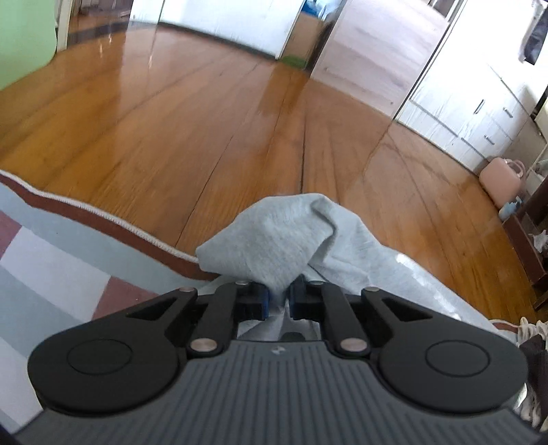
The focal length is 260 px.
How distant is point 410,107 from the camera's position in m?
1.015

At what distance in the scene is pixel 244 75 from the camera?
26.54 inches

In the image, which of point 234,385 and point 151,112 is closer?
point 234,385

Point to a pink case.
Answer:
[500,181]

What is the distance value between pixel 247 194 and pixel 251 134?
0.164m

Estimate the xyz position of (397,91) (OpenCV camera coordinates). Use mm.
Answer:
(533, -587, 975)

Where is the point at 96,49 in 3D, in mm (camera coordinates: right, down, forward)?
(-598, -551, 516)

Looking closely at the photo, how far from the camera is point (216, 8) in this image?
34.30 inches

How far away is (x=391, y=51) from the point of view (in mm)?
851

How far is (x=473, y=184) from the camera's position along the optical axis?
102.7 cm

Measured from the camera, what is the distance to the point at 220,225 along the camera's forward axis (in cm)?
29.3

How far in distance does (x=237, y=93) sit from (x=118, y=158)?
36.2 centimetres

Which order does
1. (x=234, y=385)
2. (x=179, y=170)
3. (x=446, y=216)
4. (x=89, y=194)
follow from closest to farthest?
(x=234, y=385) → (x=89, y=194) → (x=179, y=170) → (x=446, y=216)

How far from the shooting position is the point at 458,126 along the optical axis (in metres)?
1.014

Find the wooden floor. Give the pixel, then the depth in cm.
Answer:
(205, 130), 40.8 cm

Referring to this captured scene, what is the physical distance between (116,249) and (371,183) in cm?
47.1

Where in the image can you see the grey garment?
(274, 239)

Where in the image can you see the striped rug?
(51,259)

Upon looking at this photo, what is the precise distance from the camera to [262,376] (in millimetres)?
55

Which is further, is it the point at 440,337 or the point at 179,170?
the point at 179,170

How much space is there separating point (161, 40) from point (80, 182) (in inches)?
32.24
